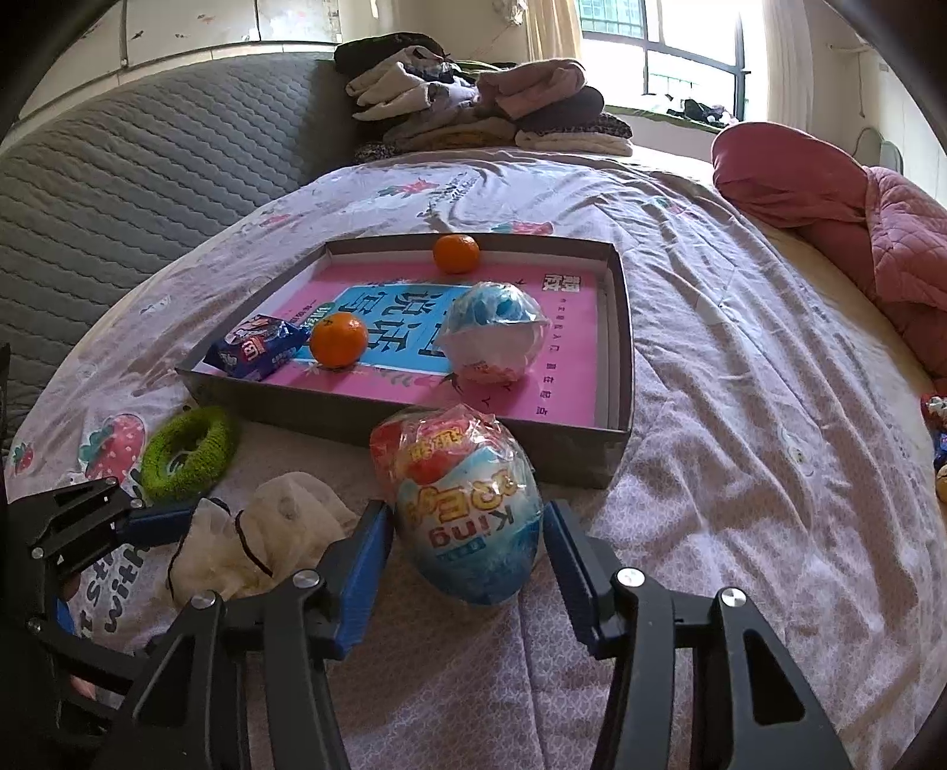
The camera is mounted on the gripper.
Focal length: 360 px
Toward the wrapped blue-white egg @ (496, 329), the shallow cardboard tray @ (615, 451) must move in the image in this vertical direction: up.
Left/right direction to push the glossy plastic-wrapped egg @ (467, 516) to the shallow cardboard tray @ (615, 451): right.
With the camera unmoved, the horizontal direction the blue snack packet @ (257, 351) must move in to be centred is right.
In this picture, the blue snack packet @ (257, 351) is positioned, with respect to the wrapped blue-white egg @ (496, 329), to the left.
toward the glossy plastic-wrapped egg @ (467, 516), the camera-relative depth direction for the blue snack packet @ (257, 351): closer
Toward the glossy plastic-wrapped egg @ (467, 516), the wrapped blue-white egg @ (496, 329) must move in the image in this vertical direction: down.
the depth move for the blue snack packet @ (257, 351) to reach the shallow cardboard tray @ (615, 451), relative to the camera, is closer
